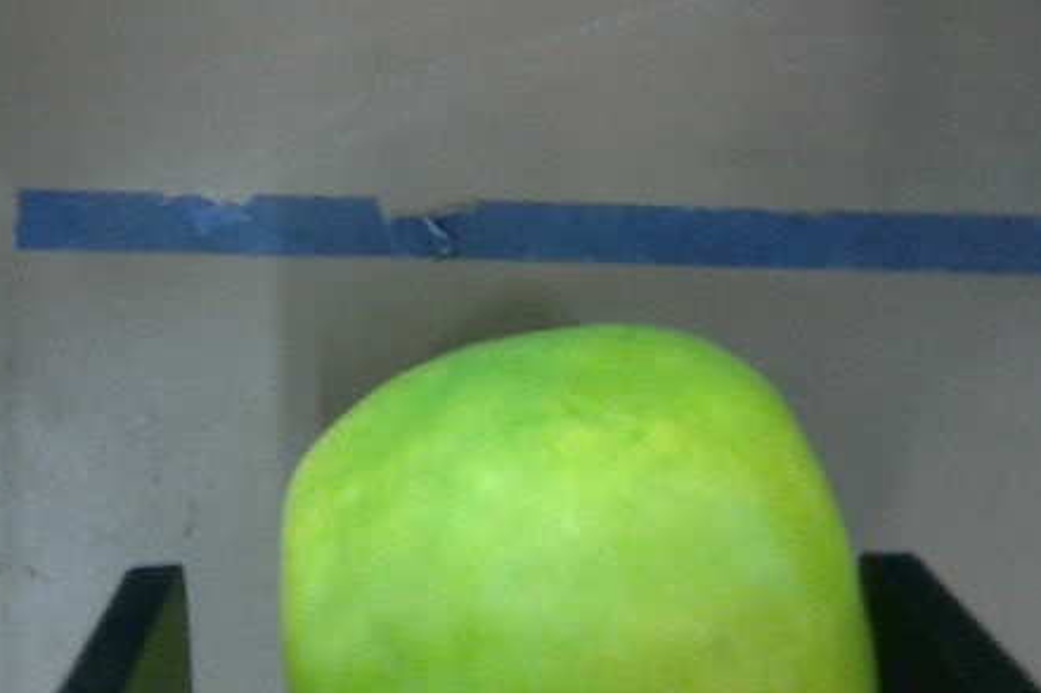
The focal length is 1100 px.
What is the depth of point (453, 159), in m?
0.183
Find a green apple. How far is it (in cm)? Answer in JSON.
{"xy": [585, 554], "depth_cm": 13.7}
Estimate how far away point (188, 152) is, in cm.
18.2
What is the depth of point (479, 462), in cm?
14.5
